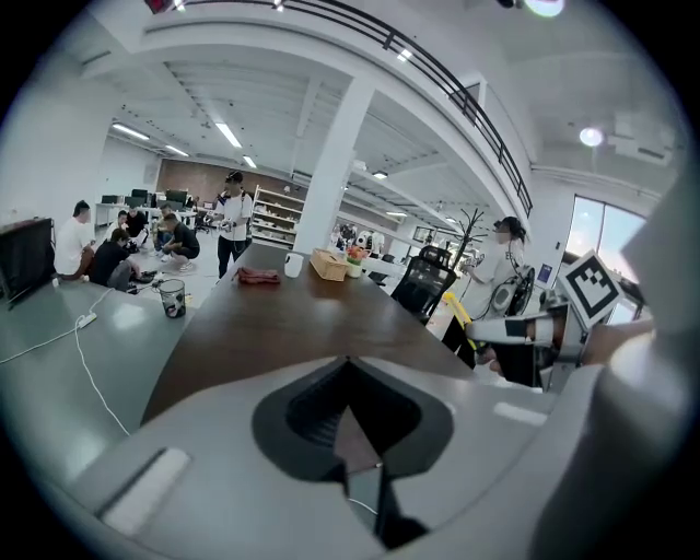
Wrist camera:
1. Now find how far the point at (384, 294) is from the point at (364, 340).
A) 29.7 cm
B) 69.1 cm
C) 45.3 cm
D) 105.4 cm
C)
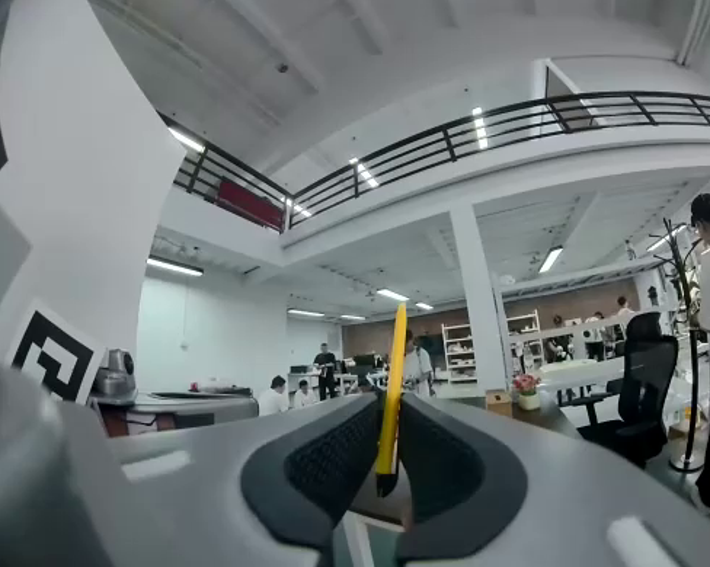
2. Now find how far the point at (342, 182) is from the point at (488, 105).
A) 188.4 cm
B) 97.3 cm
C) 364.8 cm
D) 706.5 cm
C)
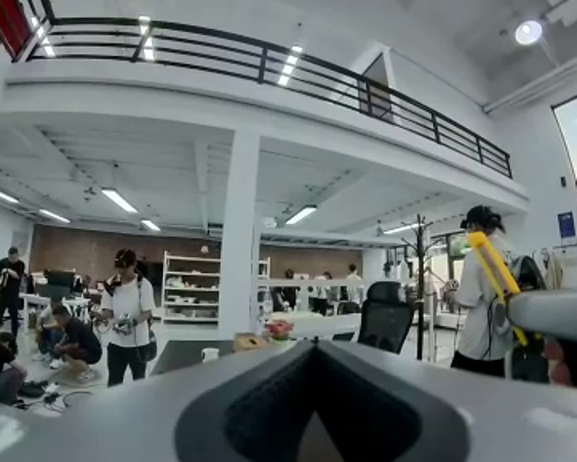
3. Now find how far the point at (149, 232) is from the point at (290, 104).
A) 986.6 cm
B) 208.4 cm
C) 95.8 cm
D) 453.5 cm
D)
